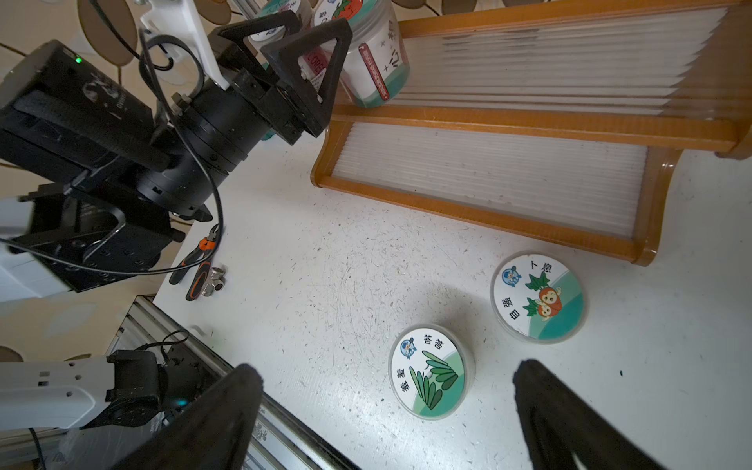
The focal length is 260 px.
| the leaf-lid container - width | 7.9 centimetres |
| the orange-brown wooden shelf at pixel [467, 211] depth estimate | 38.7 centimetres |
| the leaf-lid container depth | 26.5 centimetres |
